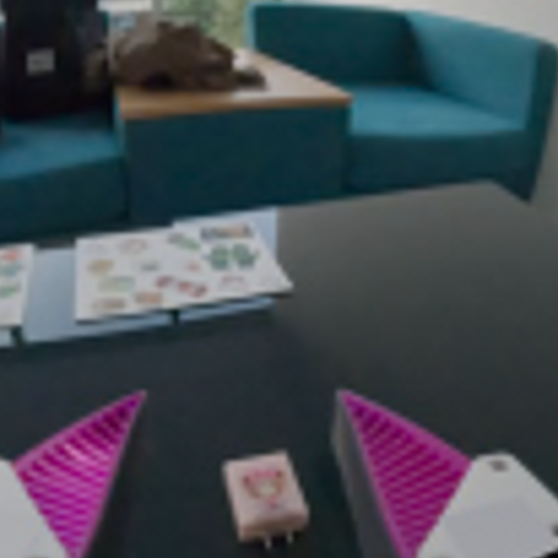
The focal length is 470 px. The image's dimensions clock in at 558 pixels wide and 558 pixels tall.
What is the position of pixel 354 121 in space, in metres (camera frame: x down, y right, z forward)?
(-0.363, 0.183, 1.061)

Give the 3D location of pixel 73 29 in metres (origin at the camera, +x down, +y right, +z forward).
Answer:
(-0.638, -0.530, 1.024)

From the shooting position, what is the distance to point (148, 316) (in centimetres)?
42.7

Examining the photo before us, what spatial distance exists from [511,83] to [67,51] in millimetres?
1221

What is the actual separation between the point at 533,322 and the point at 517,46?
102.1 centimetres

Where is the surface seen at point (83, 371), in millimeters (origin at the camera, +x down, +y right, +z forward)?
(79, -157, 362)

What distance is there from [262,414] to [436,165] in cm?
91.0

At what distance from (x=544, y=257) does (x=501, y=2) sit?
107.0 cm

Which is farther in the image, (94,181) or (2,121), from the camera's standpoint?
(2,121)

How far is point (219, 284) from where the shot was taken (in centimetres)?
47.3

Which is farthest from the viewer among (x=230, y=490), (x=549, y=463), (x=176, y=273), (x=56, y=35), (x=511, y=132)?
(x=511, y=132)

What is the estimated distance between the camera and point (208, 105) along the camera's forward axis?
0.829 metres

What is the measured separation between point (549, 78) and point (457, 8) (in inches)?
19.04

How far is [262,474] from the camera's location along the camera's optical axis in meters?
0.273

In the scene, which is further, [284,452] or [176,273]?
[176,273]

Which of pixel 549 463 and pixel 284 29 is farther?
pixel 284 29

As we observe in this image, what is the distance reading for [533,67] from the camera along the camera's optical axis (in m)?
1.053

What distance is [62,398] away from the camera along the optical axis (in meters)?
0.335

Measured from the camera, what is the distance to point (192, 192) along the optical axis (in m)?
0.894

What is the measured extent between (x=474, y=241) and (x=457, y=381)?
25.7cm

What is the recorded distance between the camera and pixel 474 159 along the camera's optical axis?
43.85 inches

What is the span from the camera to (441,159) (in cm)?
107.6

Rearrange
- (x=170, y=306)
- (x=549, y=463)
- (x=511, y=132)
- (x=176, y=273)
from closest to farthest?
(x=549, y=463) → (x=170, y=306) → (x=176, y=273) → (x=511, y=132)
